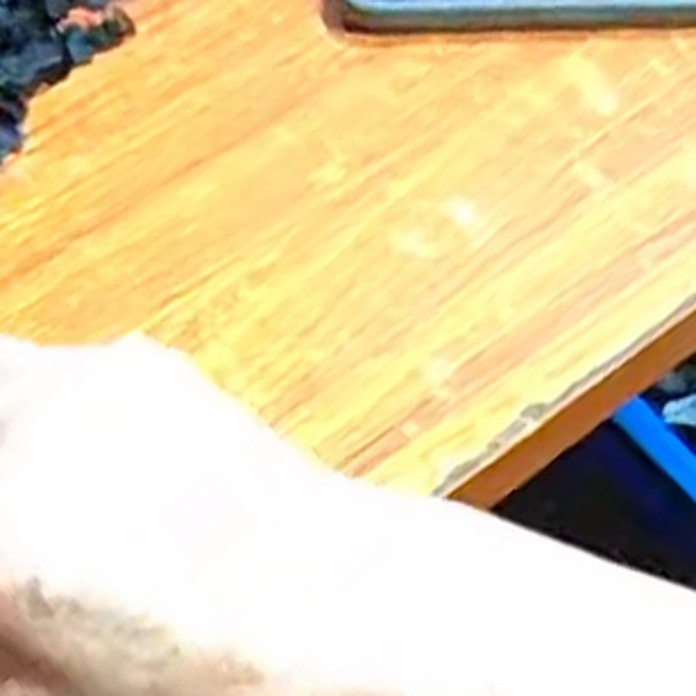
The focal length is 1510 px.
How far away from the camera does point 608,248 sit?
1.319 ft

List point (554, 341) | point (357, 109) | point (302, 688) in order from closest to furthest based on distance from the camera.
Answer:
point (302, 688) → point (554, 341) → point (357, 109)

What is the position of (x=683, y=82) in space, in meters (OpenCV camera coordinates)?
(0.096, -0.076, 0.423)

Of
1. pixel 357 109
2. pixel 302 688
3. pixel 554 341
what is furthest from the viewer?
pixel 357 109

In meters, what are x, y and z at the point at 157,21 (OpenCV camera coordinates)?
(-0.057, -0.098, 0.455)

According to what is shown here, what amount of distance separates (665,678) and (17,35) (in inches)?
10.23

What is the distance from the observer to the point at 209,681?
30.5cm

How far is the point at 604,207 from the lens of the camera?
407mm

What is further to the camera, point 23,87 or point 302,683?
point 23,87

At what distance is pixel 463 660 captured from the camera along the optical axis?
12.39 inches

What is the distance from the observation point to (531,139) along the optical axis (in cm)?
41.7

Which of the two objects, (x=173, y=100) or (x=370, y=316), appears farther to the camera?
(x=173, y=100)

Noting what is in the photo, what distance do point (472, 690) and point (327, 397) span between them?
0.097 meters

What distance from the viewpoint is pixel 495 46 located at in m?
0.436

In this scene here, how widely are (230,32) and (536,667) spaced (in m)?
0.224

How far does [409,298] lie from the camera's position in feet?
1.299

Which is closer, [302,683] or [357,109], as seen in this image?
[302,683]

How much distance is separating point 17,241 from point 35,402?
11.3 centimetres

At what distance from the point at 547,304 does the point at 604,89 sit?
72 millimetres

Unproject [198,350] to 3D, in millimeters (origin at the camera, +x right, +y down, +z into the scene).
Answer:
(-38, 0, 394)

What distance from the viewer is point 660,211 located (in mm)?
405

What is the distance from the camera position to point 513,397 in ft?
1.241

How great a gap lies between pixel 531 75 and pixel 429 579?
16.7 cm
